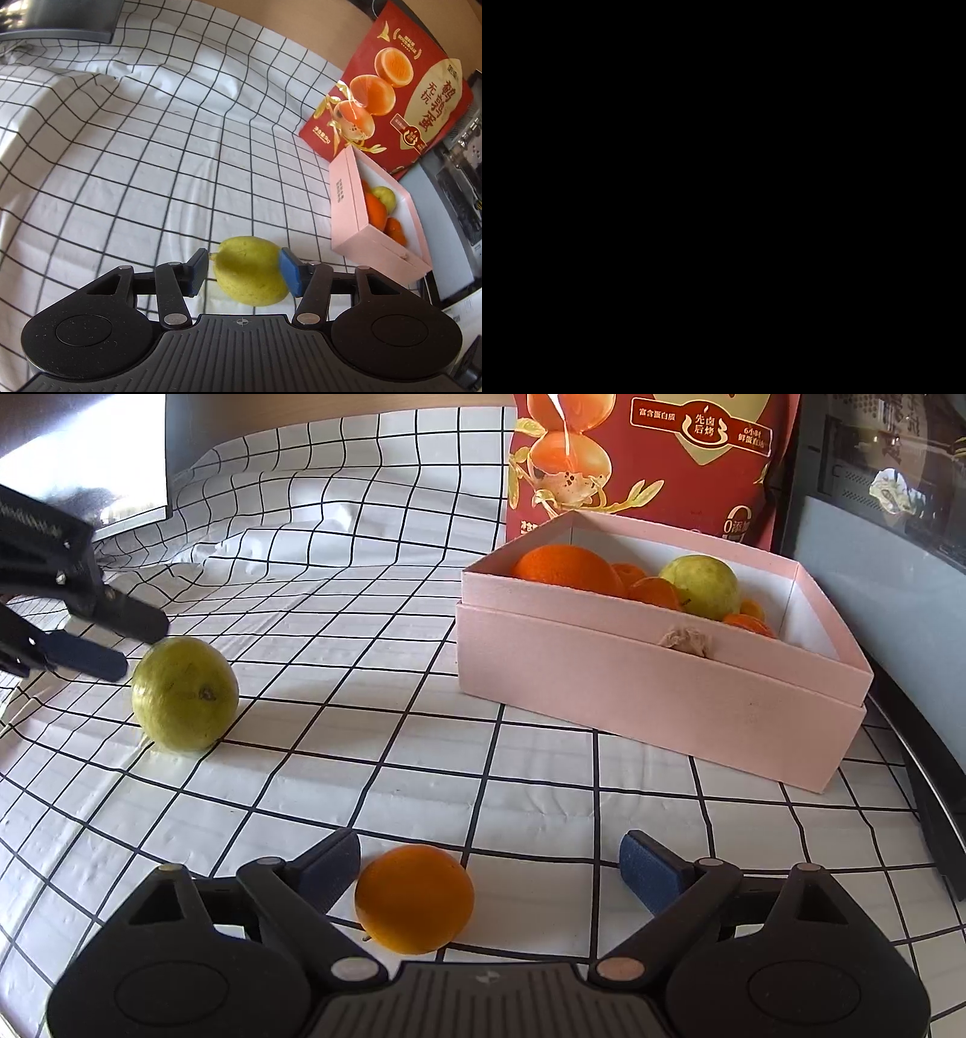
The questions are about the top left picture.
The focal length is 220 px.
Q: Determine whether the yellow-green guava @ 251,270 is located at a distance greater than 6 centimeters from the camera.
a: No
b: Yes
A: b
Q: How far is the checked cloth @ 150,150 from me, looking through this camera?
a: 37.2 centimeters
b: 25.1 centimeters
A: b
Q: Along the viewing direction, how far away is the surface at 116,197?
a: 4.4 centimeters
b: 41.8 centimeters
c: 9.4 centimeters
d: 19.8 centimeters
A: d
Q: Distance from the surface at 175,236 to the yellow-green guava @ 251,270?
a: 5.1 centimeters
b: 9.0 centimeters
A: b
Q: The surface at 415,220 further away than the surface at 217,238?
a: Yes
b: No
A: a
